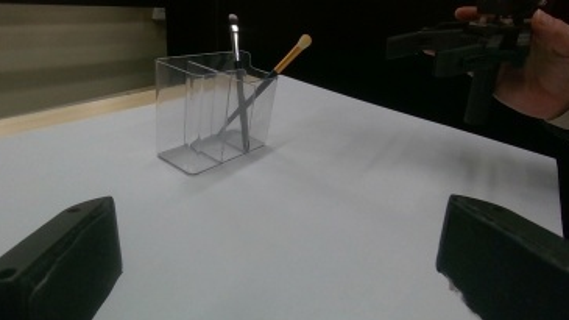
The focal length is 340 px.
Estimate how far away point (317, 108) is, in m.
0.570
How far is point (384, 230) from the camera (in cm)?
30.6
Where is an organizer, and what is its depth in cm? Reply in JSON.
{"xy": [215, 97], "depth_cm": 31.5}
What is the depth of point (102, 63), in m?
1.590
